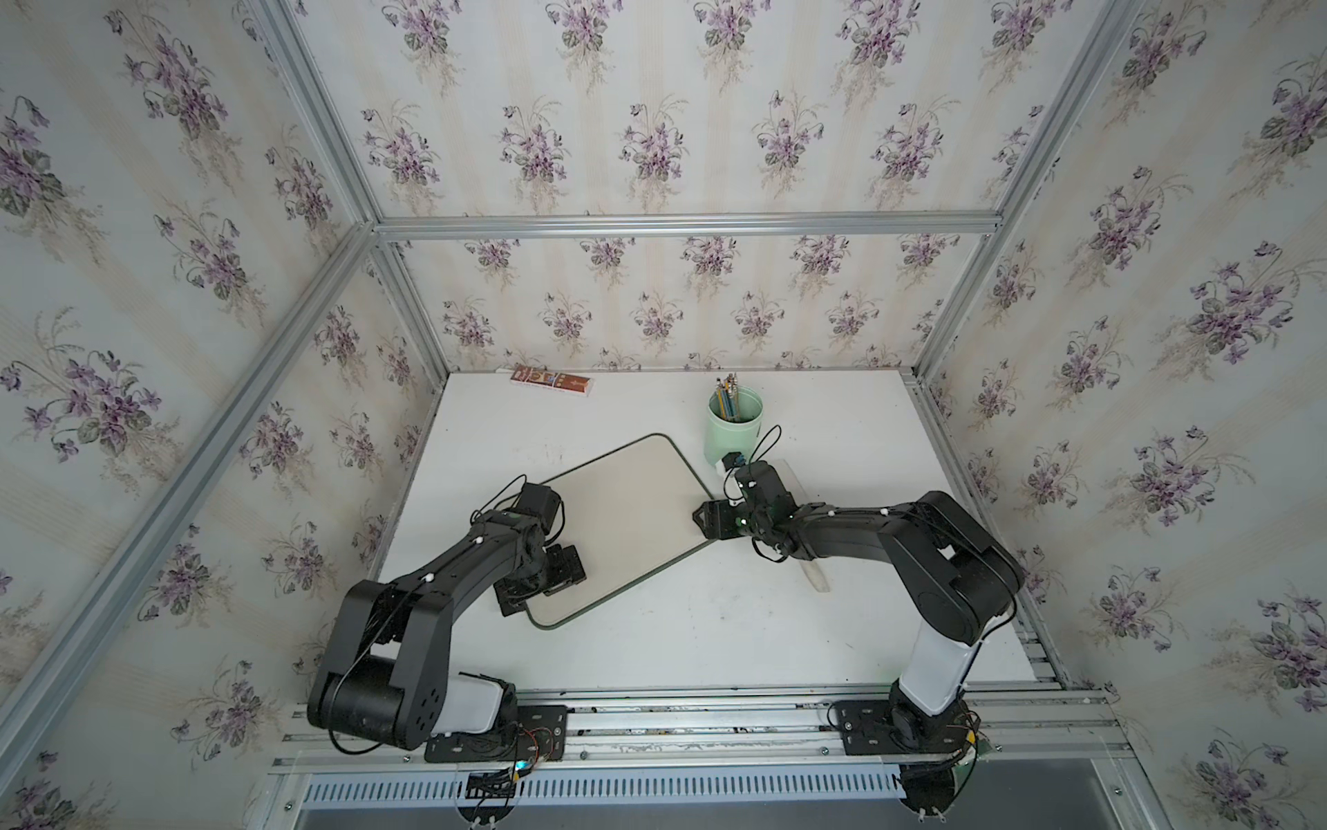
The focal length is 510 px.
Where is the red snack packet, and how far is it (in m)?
(562, 382), 1.200 m
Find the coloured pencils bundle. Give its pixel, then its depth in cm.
(727, 391), 95.3 cm
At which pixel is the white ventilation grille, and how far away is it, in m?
(314, 791), 0.703 m
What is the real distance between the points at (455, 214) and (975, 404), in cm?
114.7
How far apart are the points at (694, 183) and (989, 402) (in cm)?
75.2
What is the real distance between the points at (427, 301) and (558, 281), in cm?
30.6
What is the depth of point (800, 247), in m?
1.046
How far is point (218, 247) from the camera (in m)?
0.653
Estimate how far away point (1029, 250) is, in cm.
93.9
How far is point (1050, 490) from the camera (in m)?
0.904
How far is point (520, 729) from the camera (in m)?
0.741
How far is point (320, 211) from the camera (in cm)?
83.9
